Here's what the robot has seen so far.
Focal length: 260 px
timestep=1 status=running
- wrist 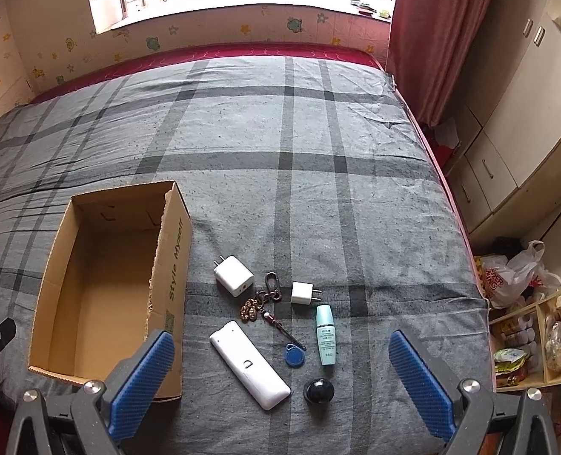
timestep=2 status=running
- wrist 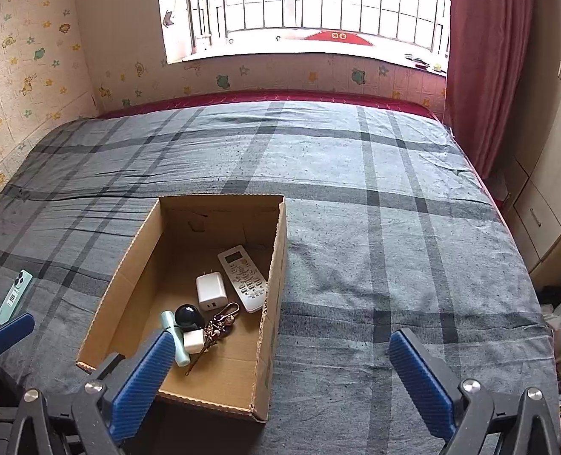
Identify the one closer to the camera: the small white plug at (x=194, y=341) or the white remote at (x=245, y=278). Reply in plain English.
The nearer one is the small white plug.

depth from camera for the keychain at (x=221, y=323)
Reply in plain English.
Somewhere near 0.346m.

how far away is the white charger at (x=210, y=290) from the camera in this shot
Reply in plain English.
It's about 0.370m away.

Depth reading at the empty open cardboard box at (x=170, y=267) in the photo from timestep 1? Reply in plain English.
Approximately 0.321m.

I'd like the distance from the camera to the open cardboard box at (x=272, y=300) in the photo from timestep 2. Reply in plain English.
I'd say 0.286m.

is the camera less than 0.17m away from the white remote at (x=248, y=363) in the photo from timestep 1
No

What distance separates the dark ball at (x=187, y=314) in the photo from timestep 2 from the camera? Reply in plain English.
I'd estimate 0.331m.

